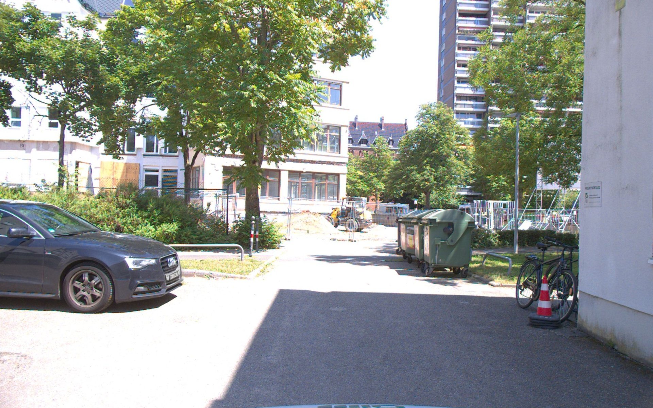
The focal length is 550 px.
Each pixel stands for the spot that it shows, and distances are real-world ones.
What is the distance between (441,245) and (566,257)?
4533 millimetres

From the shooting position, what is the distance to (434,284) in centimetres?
1074

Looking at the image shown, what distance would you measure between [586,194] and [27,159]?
48.8 meters

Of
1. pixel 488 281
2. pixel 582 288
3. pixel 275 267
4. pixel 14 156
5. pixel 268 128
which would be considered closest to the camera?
pixel 582 288

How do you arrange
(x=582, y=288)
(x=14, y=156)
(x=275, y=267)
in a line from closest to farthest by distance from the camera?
(x=582, y=288), (x=275, y=267), (x=14, y=156)

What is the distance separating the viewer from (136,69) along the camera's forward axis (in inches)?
713

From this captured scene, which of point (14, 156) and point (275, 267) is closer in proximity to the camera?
point (275, 267)

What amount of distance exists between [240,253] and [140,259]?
9.58m

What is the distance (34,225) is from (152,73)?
10945 mm

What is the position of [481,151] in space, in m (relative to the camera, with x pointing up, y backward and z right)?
(2.00, -23.61, 6.45)

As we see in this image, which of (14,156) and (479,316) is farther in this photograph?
(14,156)

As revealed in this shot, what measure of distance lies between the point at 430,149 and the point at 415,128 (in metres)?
3.78

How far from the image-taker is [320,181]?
1949 inches

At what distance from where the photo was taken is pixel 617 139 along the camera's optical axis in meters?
6.21

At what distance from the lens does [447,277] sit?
12231 mm

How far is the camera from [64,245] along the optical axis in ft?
23.3

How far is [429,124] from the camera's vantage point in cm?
5819

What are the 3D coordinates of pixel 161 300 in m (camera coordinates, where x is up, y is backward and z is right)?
(-1.42, -8.19, -2.55)

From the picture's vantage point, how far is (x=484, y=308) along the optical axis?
27.4 feet

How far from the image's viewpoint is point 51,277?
280 inches

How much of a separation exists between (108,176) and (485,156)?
124 feet

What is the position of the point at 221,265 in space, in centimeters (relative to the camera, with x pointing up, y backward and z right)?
(-138, -1239, -249)
